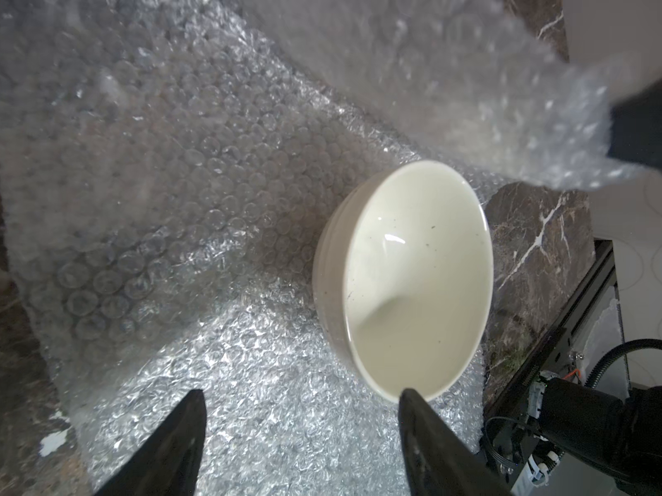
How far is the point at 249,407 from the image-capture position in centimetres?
15.7

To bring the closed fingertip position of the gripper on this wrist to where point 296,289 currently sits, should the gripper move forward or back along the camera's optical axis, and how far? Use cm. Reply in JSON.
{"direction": "forward", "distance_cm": 7.9}

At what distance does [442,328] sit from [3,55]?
0.249m

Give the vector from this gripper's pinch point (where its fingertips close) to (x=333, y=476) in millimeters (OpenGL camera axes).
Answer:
(11, -97, -98)

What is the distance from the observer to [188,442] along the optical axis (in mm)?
76

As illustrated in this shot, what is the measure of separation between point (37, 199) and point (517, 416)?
0.427 meters

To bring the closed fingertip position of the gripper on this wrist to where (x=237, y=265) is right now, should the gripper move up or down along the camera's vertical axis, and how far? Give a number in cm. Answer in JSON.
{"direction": "up", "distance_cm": 4.1}

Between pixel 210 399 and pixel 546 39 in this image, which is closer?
pixel 210 399

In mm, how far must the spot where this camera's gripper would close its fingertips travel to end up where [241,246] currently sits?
88

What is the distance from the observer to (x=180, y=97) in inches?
5.26

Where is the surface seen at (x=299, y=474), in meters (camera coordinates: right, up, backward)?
(-0.021, -0.136, -0.177)

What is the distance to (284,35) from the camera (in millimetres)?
166

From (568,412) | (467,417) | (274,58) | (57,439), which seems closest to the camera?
(57,439)

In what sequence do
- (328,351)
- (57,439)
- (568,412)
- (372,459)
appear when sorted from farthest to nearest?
(568,412) > (372,459) > (328,351) > (57,439)

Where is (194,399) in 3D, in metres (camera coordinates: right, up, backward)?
(-0.043, -0.045, -0.083)

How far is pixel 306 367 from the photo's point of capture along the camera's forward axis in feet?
0.588

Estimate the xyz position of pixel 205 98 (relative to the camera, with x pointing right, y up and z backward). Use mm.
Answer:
(-67, 74, -141)

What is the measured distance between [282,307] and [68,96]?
140 mm

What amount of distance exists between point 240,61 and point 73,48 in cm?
7.6

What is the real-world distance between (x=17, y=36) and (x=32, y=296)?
99 millimetres

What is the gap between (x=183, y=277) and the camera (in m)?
0.136

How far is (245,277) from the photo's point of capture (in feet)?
0.507

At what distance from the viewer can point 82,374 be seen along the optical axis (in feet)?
0.368

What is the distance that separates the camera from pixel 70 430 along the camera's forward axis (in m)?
0.110

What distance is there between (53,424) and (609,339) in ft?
2.275

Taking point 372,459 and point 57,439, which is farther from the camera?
point 372,459

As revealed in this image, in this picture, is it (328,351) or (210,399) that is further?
(328,351)
